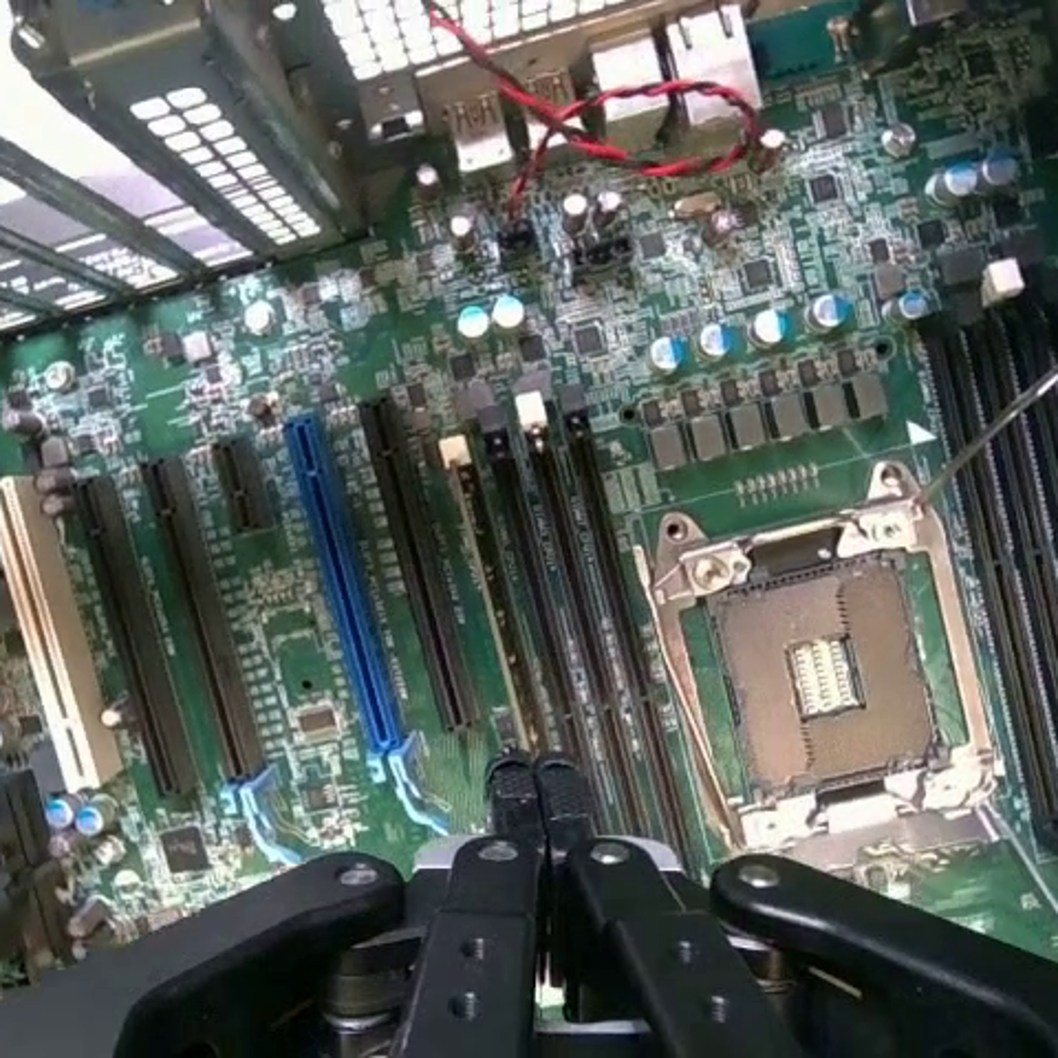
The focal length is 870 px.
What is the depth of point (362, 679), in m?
0.229
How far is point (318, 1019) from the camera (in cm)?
9.8
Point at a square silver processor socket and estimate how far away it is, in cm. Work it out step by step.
Position in the image: (829, 673)
Endpoints: (790, 524), (861, 840)
Apparent span = sqrt((861 - 790)**2 + (840 - 524)**2) = 324 px
Physical span ~ 8.4 cm
Depth = focal length * physical span / apparent span = 870 * 8.4 / 324 = 22.6 cm
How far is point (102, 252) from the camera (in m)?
0.198
